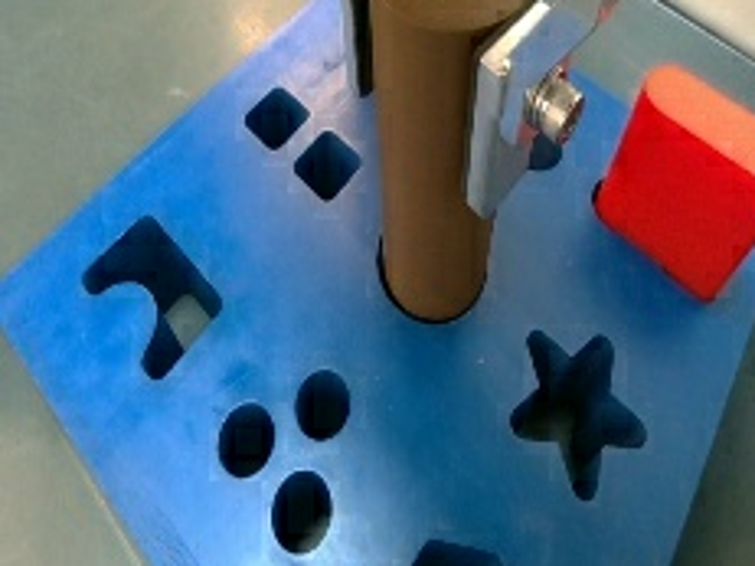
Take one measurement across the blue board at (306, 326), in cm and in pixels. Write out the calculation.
True size ≈ 24.7 cm
Edges: (52, 238), (701, 463)
Size in the image = sqrt((701 - 52)^2 + (463 - 238)^2) = 687 px
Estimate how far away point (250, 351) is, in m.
0.182
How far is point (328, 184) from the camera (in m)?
0.244
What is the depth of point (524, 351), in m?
0.184
